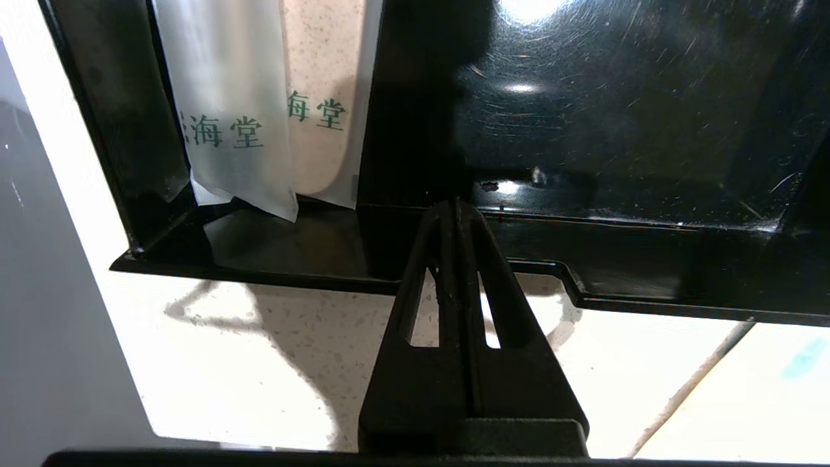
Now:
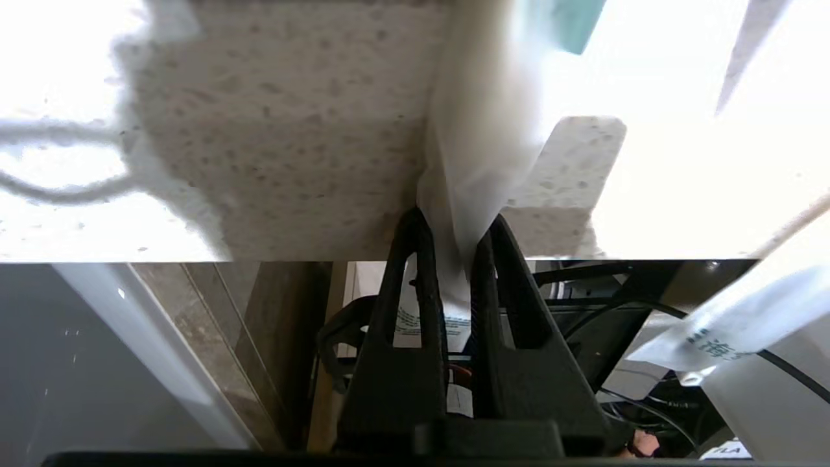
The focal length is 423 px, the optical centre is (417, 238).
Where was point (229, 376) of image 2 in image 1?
out of view
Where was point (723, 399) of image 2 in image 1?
out of view
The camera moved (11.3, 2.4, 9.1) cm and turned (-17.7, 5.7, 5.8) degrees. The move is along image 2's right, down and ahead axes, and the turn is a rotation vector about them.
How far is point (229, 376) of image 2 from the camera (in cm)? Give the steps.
Same point in image 1: out of view, so can't triangulate
Depth by eye ≈ 67.6 cm
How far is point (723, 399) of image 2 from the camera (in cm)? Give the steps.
Same point in image 1: out of view, so can't triangulate
Depth by eye ≈ 35.6 cm
